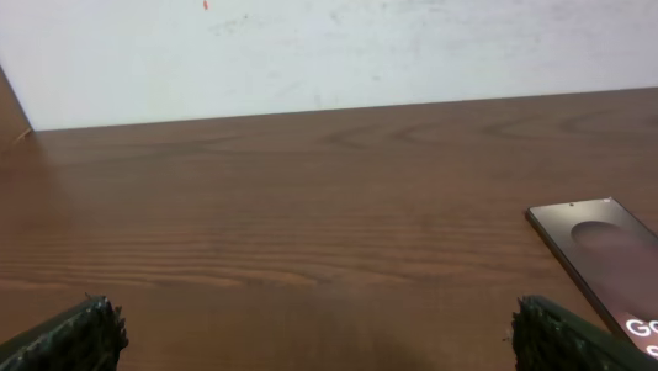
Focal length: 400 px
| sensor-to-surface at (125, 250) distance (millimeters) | 371 |
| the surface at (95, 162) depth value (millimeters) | 537 |
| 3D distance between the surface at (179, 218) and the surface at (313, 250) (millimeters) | 154 |
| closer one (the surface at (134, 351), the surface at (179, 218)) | surface at (134, 351) |
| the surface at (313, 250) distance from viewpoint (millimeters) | 353 |
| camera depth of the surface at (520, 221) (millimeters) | 364 |
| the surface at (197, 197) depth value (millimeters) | 439 |
